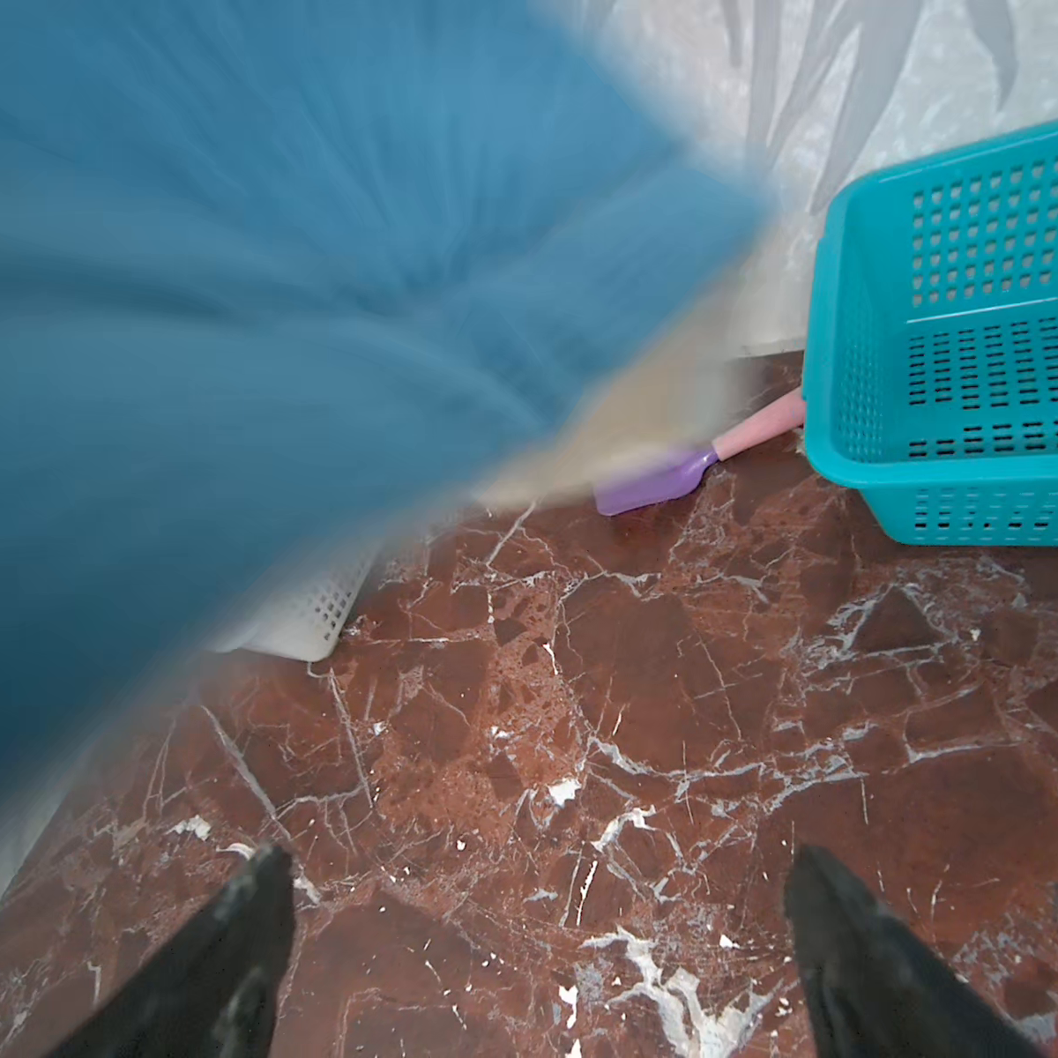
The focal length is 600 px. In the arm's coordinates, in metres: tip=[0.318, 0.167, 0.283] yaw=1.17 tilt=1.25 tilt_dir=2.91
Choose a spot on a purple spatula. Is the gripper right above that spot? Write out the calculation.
Purple spatula: at (674, 479)
Going straight down, the gripper lands at: (789, 1028)
Offset right in the image ≈ 0.008 m, after correcting for the viewing angle (in raw pixels, the point is left of the landing spot)
Offset up in the image ≈ 0.317 m
Image right, in the arm's axes = (cos(yaw), sin(yaw)) = (cos(1.17), sin(1.17)) = (0.390, 0.921)
Image up, in the arm's axes = (-sin(yaw), cos(yaw)) = (-0.921, 0.390)
Move = offset right * image right + offset up * image up = 0.008 * (0.390, 0.921) + 0.317 * (-0.921, 0.390) = (-0.289, 0.131) m
Target = tip + move = (0.318, 0.167) + (-0.289, 0.131) = (0.029, 0.298) m
Distance to move = sqrt((-0.289)^2 + 0.131^2) = 0.317 m
Lined up (within 0.02 m)? 0.317 >= 0.02, so no
